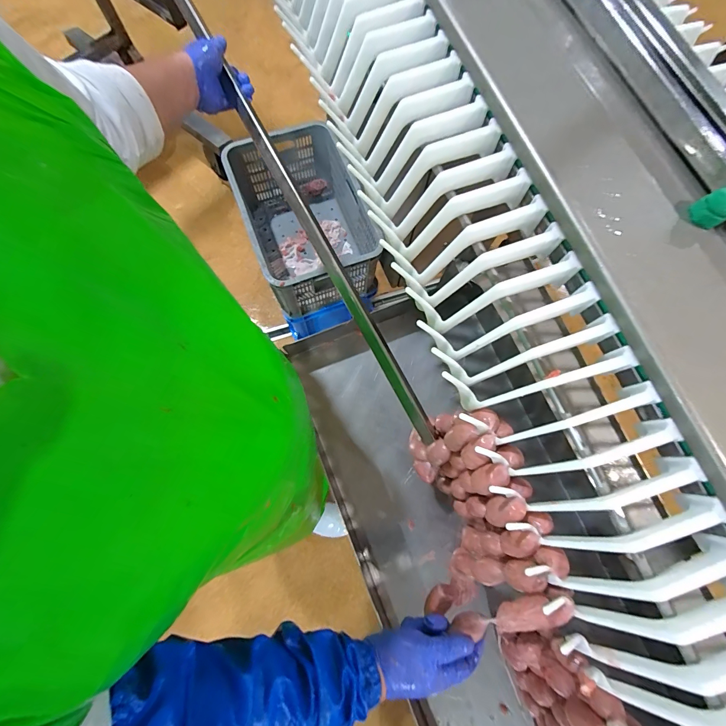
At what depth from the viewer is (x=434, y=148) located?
427mm

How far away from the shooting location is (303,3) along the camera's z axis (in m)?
0.572

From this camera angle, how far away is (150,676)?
26.5 cm

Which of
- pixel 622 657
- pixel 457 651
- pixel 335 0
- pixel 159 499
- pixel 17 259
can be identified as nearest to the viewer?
pixel 17 259

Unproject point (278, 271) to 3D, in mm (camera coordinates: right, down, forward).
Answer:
(-299, -324, 1245)

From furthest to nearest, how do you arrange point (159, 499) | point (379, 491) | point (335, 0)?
point (379, 491) > point (335, 0) > point (159, 499)

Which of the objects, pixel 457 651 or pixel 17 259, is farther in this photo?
pixel 457 651

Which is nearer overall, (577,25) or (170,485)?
(170,485)

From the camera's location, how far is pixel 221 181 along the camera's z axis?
5.367 ft

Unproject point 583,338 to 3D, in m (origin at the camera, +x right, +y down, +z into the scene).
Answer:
(0.228, -0.025, 0.363)

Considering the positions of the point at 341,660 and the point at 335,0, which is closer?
the point at 341,660

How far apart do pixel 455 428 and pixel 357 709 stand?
1.012ft

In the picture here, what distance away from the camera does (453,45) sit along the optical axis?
44.7 centimetres

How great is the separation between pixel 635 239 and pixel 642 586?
1.108 ft

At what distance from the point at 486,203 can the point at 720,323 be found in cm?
27.4

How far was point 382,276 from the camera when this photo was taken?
1342mm

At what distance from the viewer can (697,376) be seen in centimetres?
37.0

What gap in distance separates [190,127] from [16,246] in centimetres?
161.5

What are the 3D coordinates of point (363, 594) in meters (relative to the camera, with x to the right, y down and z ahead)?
(0.001, 0.769, 1.165)

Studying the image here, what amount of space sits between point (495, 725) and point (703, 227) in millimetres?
793

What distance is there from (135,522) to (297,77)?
2.178 metres

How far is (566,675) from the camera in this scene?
0.432m

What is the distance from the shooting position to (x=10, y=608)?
0.465ft
